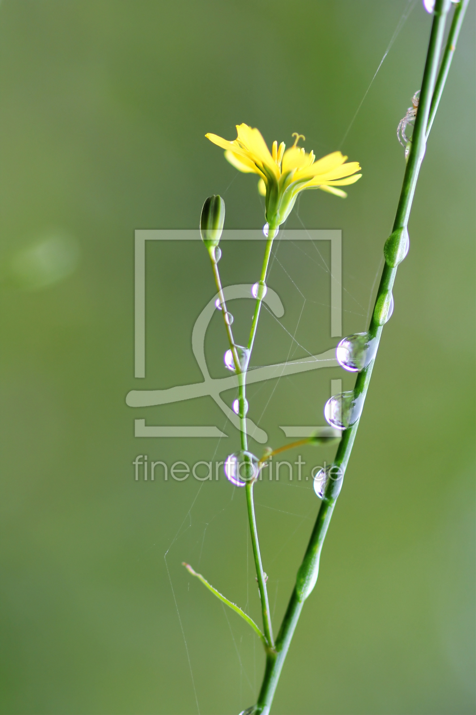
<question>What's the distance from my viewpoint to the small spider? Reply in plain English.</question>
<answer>4.6 centimetres.</answer>
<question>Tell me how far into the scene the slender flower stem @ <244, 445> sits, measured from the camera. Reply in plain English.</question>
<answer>The depth is 4.6 centimetres.</answer>
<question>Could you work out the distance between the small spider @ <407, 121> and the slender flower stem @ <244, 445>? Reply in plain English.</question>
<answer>About 3.1 centimetres, straight-line.</answer>
